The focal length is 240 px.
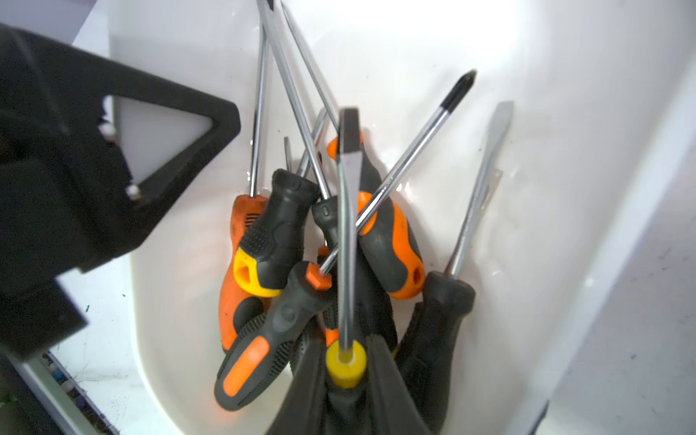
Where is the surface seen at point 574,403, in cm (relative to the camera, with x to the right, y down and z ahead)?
(12.7, 9.7, 13.4)

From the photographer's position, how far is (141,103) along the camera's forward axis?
9.7 cm

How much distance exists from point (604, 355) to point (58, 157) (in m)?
0.25

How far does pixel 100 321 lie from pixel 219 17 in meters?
0.26

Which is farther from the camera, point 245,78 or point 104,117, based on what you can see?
point 245,78

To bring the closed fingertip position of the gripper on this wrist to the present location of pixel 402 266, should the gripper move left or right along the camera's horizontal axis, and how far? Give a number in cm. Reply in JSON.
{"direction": "right", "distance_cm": 2.5}

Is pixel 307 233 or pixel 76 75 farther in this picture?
pixel 307 233

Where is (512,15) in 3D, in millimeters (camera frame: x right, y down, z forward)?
(60, -67, 87)

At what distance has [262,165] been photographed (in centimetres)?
15.4

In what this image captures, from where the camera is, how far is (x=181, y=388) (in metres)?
0.13

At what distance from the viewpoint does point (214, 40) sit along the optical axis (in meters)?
0.13

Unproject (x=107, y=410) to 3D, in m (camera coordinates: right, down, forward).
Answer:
(-0.198, 0.153, 0.203)

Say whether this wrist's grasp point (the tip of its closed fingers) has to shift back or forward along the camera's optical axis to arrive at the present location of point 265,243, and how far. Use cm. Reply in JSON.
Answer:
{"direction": "forward", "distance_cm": 2.2}

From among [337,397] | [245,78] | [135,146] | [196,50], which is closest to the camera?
[337,397]

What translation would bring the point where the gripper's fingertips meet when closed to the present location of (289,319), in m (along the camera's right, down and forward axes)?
(-0.027, -0.004, 0.022)

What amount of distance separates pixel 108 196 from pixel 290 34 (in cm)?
11.2

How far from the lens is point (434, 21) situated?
10.3cm

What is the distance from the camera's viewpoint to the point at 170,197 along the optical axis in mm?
110

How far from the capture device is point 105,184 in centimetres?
8.6

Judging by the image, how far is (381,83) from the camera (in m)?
0.12

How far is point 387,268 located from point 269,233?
58mm

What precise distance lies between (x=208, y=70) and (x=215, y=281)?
11.2 centimetres

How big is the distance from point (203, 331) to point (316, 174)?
0.364 feet

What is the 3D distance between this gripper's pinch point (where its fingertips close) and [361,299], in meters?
0.03

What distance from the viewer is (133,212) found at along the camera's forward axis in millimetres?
97

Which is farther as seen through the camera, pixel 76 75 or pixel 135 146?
pixel 135 146

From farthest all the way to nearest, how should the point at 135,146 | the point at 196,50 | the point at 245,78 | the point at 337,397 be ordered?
the point at 245,78 → the point at 196,50 → the point at 135,146 → the point at 337,397
